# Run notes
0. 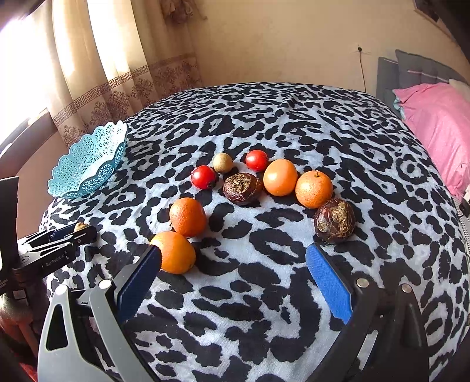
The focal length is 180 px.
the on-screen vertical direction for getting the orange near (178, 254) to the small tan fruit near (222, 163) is up
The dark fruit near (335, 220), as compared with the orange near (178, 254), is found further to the right in the image.
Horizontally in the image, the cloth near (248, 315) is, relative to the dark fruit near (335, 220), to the left.
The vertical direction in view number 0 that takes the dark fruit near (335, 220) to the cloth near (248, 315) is down.
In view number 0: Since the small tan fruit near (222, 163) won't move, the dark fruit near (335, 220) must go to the left in the image to meet it.
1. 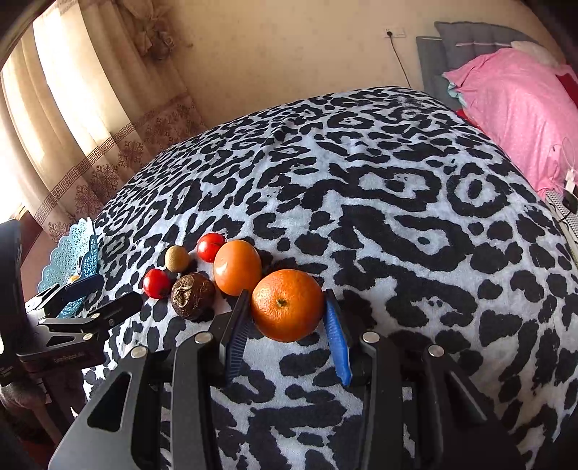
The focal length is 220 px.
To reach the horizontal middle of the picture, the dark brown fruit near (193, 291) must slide right.
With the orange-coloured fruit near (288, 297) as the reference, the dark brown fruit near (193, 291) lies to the left in the picture.
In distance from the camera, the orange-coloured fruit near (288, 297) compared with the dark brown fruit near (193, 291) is closer.
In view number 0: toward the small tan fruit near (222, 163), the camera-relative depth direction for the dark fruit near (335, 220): farther
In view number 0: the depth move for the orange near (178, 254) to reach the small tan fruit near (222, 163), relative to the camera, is farther
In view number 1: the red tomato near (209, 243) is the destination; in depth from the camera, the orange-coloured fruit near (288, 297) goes farther
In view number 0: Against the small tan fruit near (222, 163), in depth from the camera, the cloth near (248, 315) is closer.
